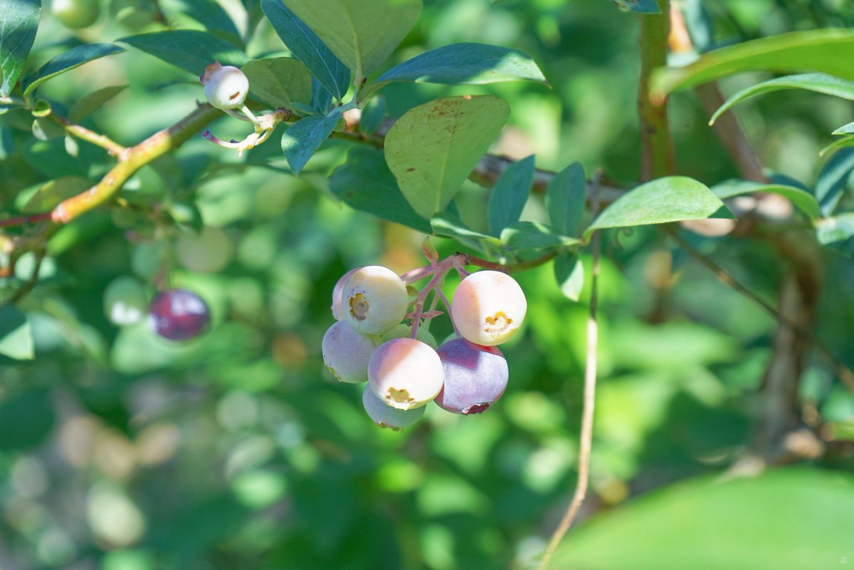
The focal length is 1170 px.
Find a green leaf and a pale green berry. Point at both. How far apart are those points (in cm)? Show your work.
Green leaf: at (465, 65), depth ≈ 21.1 cm
Pale green berry: at (347, 352), depth ≈ 22.2 cm
Offset across the image ≈ 5.6 cm
Depth offset = 22.2 − 21.1 = 1.1 cm
Distance = √(offset across the image² + depth offset²) = √(5.6² + 1.1²) = 5.7 cm
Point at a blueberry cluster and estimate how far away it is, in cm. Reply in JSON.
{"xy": [415, 350], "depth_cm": 21.0}
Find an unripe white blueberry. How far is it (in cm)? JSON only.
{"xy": [406, 373], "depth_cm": 20.8}
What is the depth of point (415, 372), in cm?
20.9
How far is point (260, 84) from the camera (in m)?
0.22
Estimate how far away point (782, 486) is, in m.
0.15
